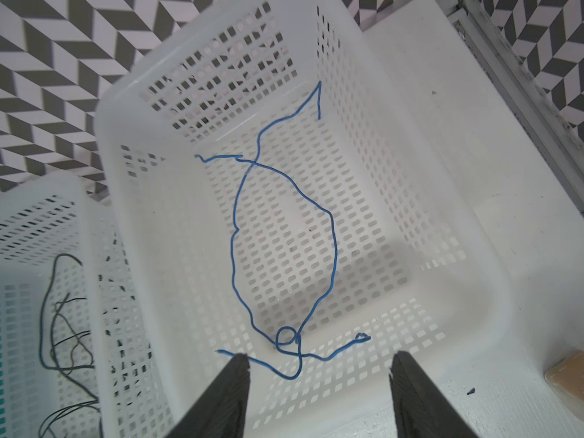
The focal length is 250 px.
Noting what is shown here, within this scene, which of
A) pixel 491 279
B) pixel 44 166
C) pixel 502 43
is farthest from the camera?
pixel 44 166

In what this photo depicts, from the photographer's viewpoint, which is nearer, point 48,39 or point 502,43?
point 48,39

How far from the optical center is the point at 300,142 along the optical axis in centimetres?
31.5

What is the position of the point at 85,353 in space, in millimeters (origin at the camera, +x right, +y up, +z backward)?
(-289, -177, -354)

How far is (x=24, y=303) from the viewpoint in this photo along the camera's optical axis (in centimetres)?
37.3

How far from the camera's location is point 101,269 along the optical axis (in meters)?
0.267

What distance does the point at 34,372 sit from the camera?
0.349 meters

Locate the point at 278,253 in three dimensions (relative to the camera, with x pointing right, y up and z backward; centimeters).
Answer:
(-1.4, -4.0, -29.5)

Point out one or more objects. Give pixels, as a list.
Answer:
- blue cable (283, 243)

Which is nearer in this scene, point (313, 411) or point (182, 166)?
point (313, 411)

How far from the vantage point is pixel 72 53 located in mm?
270

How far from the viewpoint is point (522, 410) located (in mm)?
205

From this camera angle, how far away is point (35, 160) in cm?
35.3

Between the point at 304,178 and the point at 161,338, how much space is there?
0.704ft

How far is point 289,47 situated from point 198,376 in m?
0.332

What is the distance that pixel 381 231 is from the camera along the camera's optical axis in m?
0.267

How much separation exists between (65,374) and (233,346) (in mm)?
276

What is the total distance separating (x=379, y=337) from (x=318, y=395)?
0.072m
